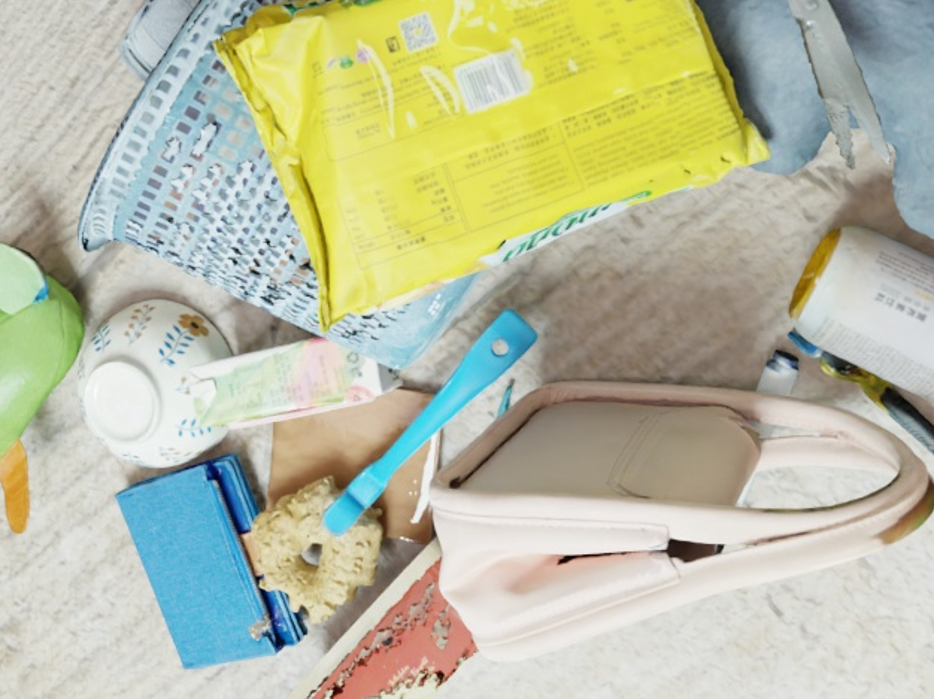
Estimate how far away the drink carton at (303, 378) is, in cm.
84.8
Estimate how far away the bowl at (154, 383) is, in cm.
90.8
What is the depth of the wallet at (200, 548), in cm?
91.9
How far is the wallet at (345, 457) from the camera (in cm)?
87.9
